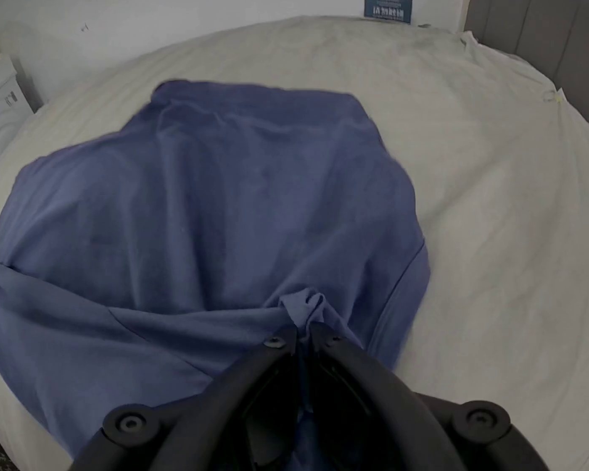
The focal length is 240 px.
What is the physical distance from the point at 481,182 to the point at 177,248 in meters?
0.228

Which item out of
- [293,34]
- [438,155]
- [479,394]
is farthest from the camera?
[293,34]

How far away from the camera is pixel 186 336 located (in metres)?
0.116

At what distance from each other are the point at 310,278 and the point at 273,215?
51mm

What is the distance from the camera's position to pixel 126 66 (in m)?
0.529

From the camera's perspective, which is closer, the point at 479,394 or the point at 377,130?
the point at 479,394

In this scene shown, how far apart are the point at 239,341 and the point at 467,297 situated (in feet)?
0.433

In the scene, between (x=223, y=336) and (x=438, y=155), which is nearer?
(x=223, y=336)

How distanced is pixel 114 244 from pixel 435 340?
22.4cm

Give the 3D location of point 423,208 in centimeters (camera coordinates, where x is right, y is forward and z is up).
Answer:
(8.8, 14.6, 1.8)

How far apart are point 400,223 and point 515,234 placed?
0.104m

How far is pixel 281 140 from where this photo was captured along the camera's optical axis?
0.177m

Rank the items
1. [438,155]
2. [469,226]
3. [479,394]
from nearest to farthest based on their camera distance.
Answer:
1. [479,394]
2. [469,226]
3. [438,155]

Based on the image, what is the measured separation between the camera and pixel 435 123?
18.9 centimetres

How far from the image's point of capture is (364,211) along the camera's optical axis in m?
0.128

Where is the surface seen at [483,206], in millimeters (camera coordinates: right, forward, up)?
(139, 139, 19)

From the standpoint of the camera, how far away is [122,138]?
0.651ft

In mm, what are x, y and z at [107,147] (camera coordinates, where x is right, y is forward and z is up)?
(-201, 194, 90)

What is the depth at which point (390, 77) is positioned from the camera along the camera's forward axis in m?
0.246

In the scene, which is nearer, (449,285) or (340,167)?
(449,285)

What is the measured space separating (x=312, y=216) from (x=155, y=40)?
3.596ft

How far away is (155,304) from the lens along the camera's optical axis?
0.128m

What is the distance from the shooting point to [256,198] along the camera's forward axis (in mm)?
158
